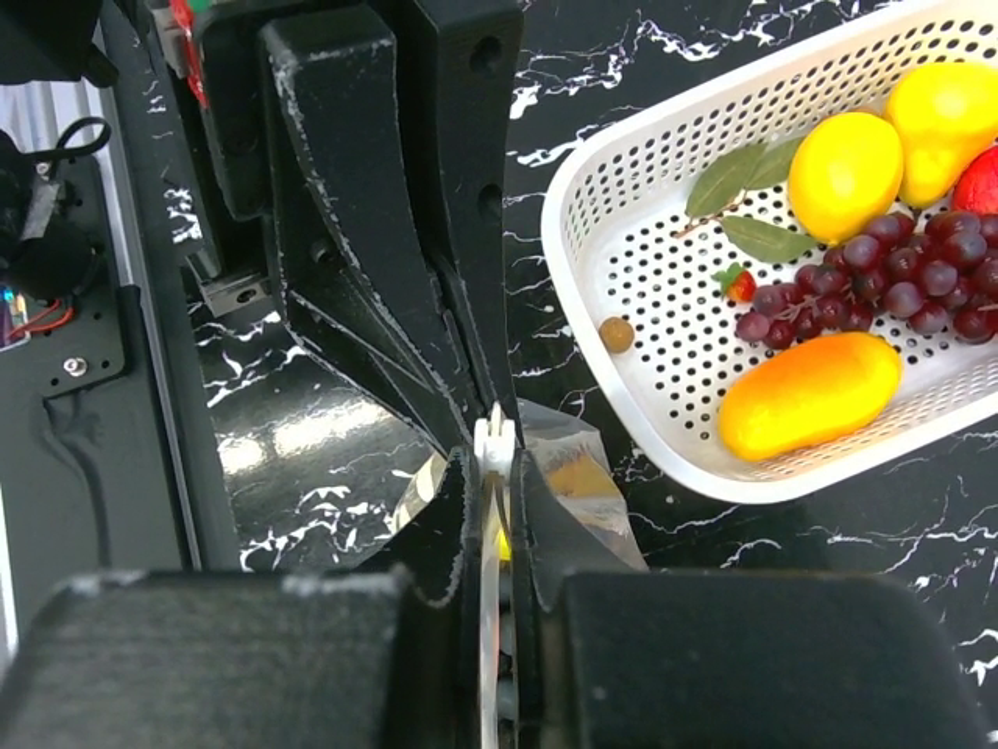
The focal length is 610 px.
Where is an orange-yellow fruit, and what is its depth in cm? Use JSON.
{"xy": [822, 389], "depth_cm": 34.9}
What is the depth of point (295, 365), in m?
0.45
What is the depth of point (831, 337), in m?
0.37
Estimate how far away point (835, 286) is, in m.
0.38
